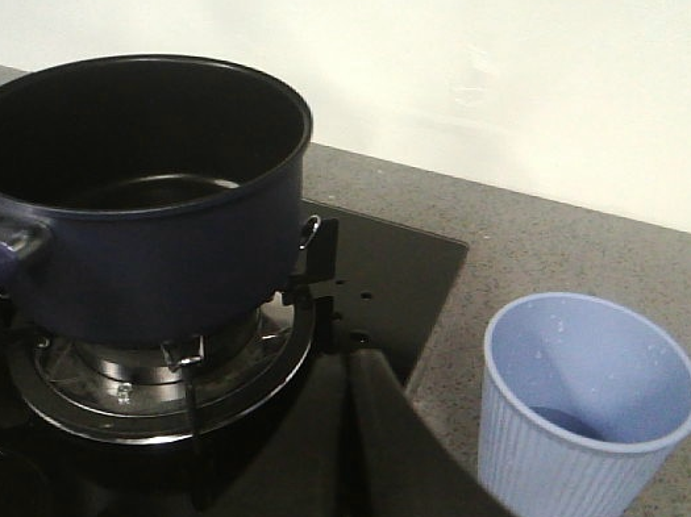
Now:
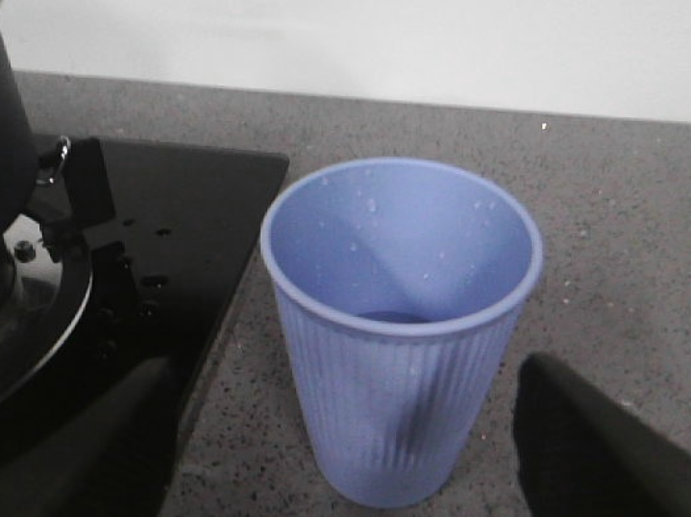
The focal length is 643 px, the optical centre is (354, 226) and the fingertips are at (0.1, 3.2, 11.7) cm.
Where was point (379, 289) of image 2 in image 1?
[552, 390]
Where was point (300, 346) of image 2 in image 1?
[500, 431]
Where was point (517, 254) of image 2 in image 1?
[680, 396]
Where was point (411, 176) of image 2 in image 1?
[597, 312]
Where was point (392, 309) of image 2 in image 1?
[560, 409]
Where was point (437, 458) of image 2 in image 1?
out of view
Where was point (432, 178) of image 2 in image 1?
[615, 317]
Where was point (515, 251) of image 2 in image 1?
[678, 393]
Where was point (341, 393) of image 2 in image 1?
[525, 474]
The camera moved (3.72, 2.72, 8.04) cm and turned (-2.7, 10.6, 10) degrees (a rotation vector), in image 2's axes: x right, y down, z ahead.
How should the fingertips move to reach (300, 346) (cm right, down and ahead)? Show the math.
Same point in image 1: (500, 431)
Lens distortion: small
Without the rotation = (500, 431) rotated by (2.7, -10.6, -10) degrees = (407, 376)
Disparity in x = 407 - 300 = 107 px
Pixels from centre = 407 - 354 = 53 px
Depth = (focal length * move right - pixels from centre * move ahead) / disparity = (643 * 3.72 - 53 * 8.04) / 107 = (2391.96 - 426.12) / 107 = 1965.84 / 107 = 18.4 cm
Right of the camera = (x - centre x) * depth / focal length = (300 - 354) * 18.4 / 643 = -1.5 cm
Down from the camera = (y - centre y) * depth / focal length = (346 - 226) * 18.4 / 643 = 3.4 cm
From the fingertips = (right, down, depth) - fingertips = (-1.5, 3.4, 18.4) - (0.1, 3.2, 11.7) = (-1.6, 0.2, 6.7) cm
Would closing now pinch that exact spot? no
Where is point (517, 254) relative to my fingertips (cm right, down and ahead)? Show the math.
Same point in image 1: (680, 396)
Lens distortion: small
Without the rotation = (680, 396) rotated by (2.7, -10.6, -10) degrees = (560, 309)
Disparity in y = 309 - 254 = 55 px
Pixels from centre = 309 - 226 = 83 px
Depth = (focal length * move down - pixels from centre * move ahead) / disparity = (643 * 2.72 - 83 * 8.04) / 55 = (1748.96 - 667.32) / 55 = 1081.64 / 55 = 19.7 cm
Right of the camera = (x - centre x) * depth / focal length = (517 - 354) * 19.7 / 643 = 5.0 cm
Down from the camera = (y - centre y) * depth / focal length = (254 - 226) * 19.7 / 643 = 0.9 cm
From the fingertips = (right, down, depth) - fingertips = (5.0, 0.9, 19.7) - (0.1, 3.2, 11.7) = (4.9, -2.3, 8.0) cm
Would closing now pinch that exact spot? no
